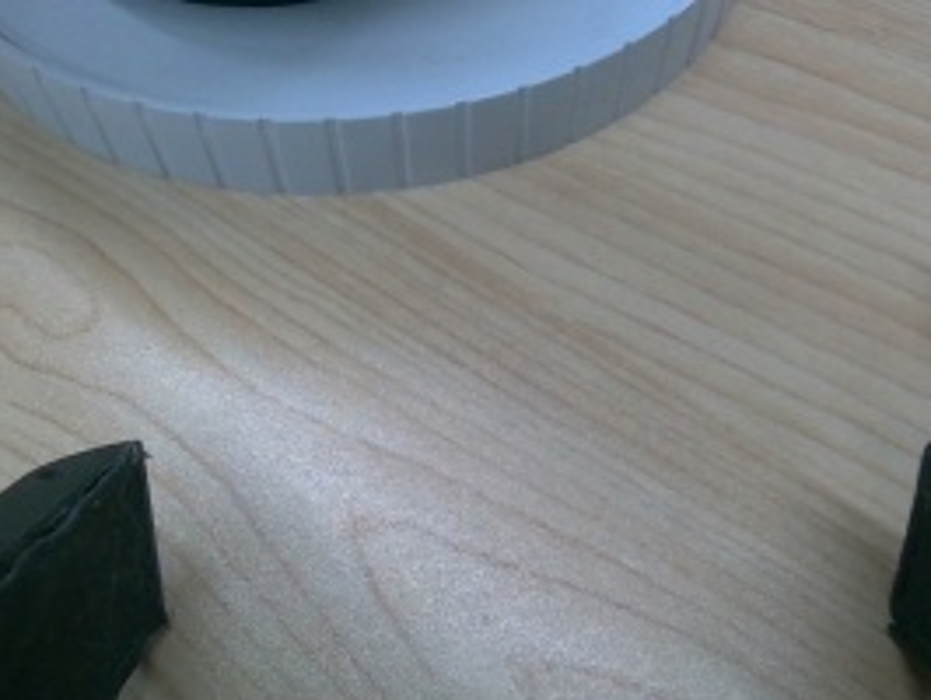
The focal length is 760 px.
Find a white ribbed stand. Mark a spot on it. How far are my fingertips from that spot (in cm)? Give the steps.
Where the fingertips would meet: at (517, 463), depth: about 11.2 cm
White ribbed stand: at (330, 96), depth: about 11.8 cm
Forward = object depth - fingertip depth = 11.8 - 11.2 = 0.6 cm
Right of the fingertips: about -2.8 cm
Down from the fingertips: about -5.7 cm
Total distance = sqrt(forward^2 + right^2 + down^2) = sqrt(0.6^2 + (-2.8)^2 + (-5.7)^2) = 6.4 cm
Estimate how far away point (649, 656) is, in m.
0.093
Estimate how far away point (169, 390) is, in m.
0.110
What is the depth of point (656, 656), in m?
0.093
